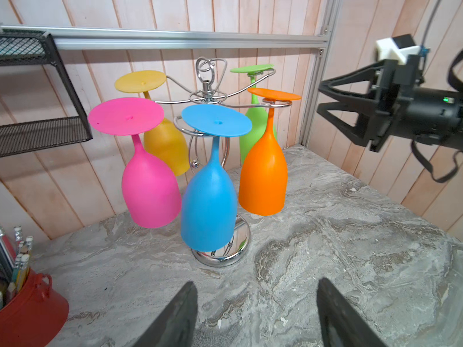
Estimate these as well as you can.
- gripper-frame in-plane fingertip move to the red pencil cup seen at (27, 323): Left by 33 centimetres; down by 22 centimetres.
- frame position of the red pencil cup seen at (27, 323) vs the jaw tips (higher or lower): Lower.
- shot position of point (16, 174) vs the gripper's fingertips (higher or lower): Higher.
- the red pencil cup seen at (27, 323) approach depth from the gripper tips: 11 centimetres.
